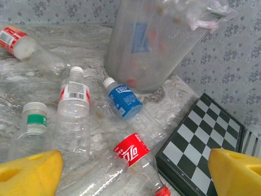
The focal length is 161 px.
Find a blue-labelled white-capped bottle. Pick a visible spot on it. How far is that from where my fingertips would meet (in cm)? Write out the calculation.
Where the fingertips would meet: at (134, 158), depth ≈ 9.3 cm
Blue-labelled white-capped bottle: at (124, 100), depth ≈ 37.3 cm
Forward = object depth - fingertip depth = 37.3 - 9.3 = 28.0 cm
Right of the fingertips ≈ -2.0 cm
Down from the fingertips ≈ -3.0 cm
Straight-line distance = √(forward² + right² + down²) = √(28.0² + (-2.0)² + (-3.0)²) = 28.2 cm
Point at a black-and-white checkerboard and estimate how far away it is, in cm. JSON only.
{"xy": [204, 138], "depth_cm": 42.4}
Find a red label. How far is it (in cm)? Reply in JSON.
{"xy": [74, 92], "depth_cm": 32.1}
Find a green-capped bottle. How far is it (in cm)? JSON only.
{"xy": [34, 120], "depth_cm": 27.0}
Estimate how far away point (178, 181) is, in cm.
33.3
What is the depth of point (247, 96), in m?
0.594
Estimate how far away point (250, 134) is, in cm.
61.0
